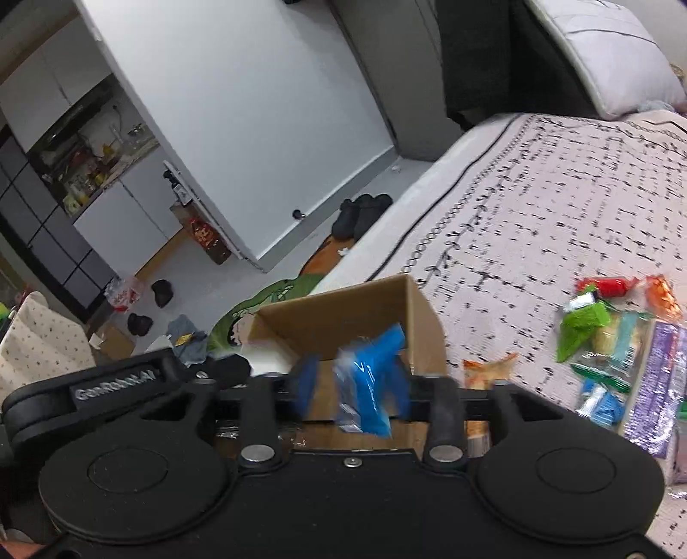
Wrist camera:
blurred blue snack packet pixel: <370, 377>
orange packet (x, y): <490, 370>
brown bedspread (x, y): brown bedspread not visible
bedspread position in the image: <559, 206>
